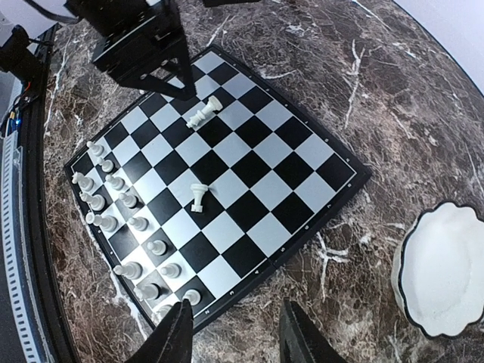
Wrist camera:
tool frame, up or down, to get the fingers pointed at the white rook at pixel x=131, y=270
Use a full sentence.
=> To aim directly at the white rook at pixel x=131, y=270, the end effector must shift, in its own frame, down.
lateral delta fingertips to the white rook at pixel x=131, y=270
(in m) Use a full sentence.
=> To be in line with the white rook at pixel x=131, y=270, the fingertips should slide 0.108m left.
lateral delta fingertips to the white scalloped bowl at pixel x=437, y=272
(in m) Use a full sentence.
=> To be in line with the white scalloped bowl at pixel x=437, y=272, the fingertips should slide 0.221m right.
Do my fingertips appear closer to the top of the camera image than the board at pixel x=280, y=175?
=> No.
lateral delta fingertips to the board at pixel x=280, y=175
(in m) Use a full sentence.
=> To be in line with the board at pixel x=280, y=175, the fingertips should slide 0.045m right.
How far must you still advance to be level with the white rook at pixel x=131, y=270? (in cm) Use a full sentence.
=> The remaining forward travel before the fingers are even with the white rook at pixel x=131, y=270 is 11.9cm.
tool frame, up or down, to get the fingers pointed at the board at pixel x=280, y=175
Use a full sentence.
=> To aim directly at the board at pixel x=280, y=175, the end effector must shift, in its own frame, down.
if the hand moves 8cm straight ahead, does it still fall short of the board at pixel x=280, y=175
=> Yes.
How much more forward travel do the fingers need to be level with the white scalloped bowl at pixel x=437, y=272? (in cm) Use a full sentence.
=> The along-axis distance from the fingertips to the white scalloped bowl at pixel x=437, y=272 works out to 8.8cm.
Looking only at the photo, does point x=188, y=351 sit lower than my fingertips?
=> Yes.
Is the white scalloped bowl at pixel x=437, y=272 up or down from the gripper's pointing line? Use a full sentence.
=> In the gripper's frame, the vertical direction toward the white scalloped bowl at pixel x=437, y=272 is down.
